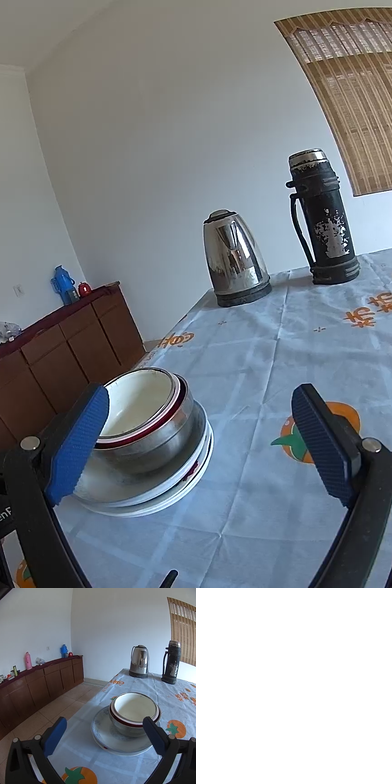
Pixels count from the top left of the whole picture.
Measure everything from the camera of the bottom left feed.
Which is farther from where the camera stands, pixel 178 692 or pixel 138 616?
pixel 138 616

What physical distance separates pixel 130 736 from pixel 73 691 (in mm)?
2139

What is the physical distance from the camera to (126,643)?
5.856 feet

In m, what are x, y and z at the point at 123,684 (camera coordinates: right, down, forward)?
(0.149, -0.007, 0.537)

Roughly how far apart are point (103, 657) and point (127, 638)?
75.0 centimetres

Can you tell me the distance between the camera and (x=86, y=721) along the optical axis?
0.284 m

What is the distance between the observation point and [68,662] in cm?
209.1

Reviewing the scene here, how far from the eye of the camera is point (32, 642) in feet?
4.878

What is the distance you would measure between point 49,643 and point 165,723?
2.512 metres

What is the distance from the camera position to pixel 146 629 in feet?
4.705

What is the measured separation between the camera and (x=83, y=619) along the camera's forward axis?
2001 mm

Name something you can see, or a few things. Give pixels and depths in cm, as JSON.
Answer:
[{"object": "counter", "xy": [182, 708], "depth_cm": 28.5}, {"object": "plates", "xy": [107, 740], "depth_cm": 18.7}, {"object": "steel kettle", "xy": [140, 661], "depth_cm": 61.7}, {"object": "brown cabinet", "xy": [35, 684], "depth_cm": 143.9}, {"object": "worn black flask", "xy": [170, 662], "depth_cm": 49.9}, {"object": "bowls", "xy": [135, 708], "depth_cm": 23.3}]

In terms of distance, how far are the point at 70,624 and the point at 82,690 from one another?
2.031 meters

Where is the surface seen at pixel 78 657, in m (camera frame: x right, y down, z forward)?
(-0.514, -0.755, 2.350)

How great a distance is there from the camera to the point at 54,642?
201.7 centimetres

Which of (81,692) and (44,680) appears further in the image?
(81,692)

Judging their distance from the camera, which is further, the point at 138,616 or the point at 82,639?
the point at 82,639

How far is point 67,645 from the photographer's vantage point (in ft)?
7.959
